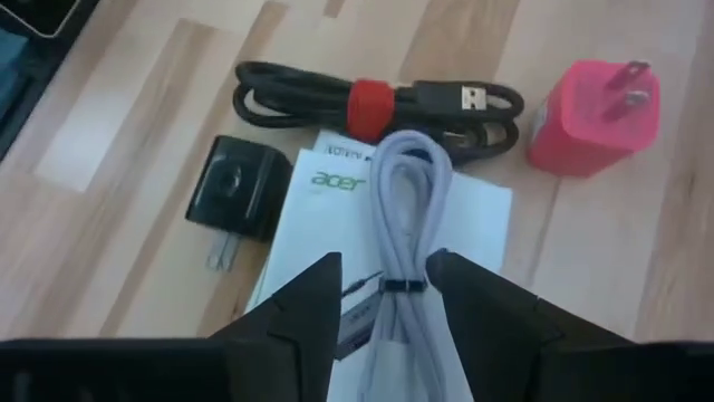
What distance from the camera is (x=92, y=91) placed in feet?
0.660

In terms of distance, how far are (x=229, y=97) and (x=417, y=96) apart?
0.333 ft

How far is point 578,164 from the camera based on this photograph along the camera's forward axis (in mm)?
153

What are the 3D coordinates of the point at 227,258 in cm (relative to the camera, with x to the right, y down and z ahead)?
(-5.8, 2.4, 16.0)

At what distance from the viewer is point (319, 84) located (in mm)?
160

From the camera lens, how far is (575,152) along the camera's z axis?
14.5 centimetres

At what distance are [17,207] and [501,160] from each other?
24.9 centimetres

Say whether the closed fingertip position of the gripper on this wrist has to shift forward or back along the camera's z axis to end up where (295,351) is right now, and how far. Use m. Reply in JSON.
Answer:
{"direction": "back", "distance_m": 0.052}

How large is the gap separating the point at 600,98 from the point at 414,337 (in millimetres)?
113

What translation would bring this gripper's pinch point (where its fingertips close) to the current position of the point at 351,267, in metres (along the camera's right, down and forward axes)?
(-0.013, 0.005, 0.024)

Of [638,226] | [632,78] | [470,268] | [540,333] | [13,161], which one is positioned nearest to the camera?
[540,333]

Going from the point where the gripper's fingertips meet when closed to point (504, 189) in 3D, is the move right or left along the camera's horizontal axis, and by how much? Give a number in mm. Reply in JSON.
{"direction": "right", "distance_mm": 44}

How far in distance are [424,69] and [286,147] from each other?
0.270 feet

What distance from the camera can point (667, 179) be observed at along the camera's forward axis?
0.540 feet

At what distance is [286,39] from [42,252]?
16.7cm

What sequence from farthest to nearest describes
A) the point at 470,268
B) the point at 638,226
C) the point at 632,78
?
the point at 638,226, the point at 632,78, the point at 470,268

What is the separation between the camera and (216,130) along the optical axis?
18.9 centimetres

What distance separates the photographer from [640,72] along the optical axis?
0.123m

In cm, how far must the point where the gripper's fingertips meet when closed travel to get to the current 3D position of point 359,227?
3.0

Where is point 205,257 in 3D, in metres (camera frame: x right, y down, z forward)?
(-0.074, 0.025, 0.173)

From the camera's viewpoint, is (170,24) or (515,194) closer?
(515,194)

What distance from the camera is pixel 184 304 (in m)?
0.169

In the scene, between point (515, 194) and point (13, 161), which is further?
point (13, 161)

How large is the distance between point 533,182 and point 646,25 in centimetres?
10.6

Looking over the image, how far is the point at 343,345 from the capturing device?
127mm

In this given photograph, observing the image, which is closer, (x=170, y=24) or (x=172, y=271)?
(x=172, y=271)

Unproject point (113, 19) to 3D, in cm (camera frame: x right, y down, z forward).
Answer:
(-14.5, -10.9, 21.2)
